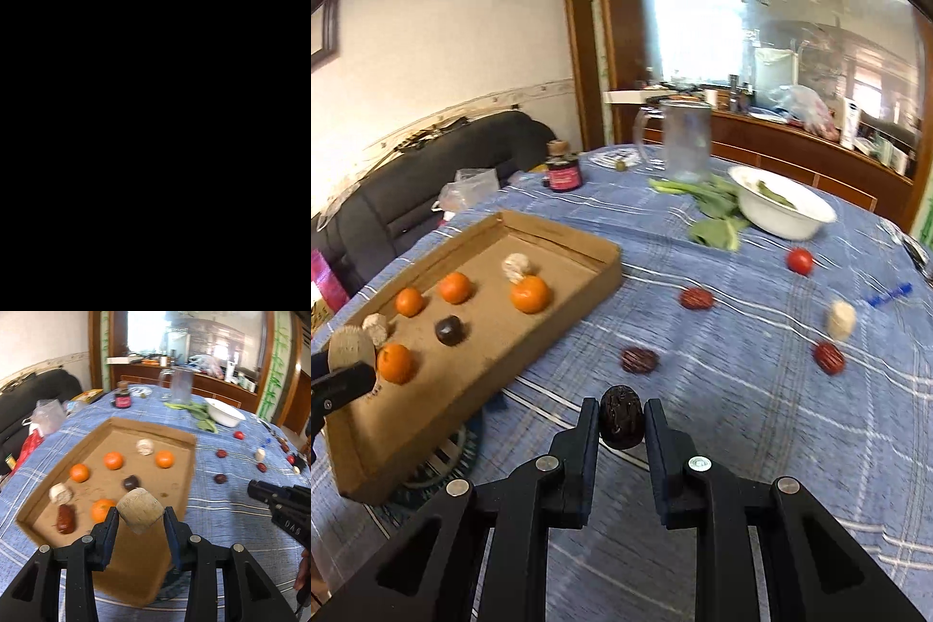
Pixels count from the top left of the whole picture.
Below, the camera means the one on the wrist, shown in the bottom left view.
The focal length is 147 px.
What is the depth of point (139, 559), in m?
0.159
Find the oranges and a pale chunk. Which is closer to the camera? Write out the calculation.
Oranges: at (113, 460), depth ≈ 24.4 cm
Pale chunk: at (140, 512), depth ≈ 10.3 cm
Depths: 10.3 < 24.4
Closer to the camera: pale chunk
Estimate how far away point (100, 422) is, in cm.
37.3
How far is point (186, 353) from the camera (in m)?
0.883
